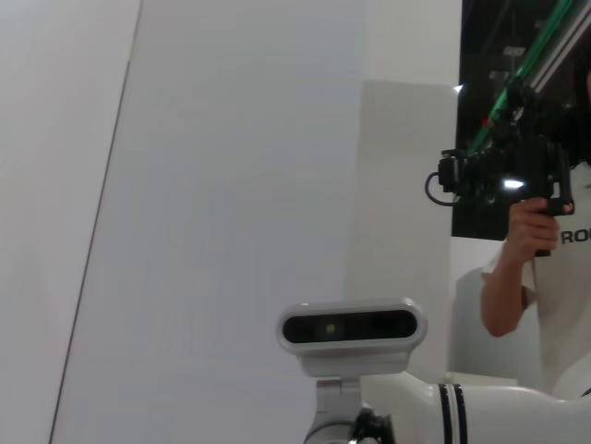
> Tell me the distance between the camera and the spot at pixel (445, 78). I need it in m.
~1.97 m
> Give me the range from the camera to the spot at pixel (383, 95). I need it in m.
~1.96 m
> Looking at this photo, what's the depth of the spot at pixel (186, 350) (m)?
~0.82 m
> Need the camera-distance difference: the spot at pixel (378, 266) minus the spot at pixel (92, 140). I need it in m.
~0.91 m
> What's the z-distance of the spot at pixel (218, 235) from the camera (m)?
~0.87 m
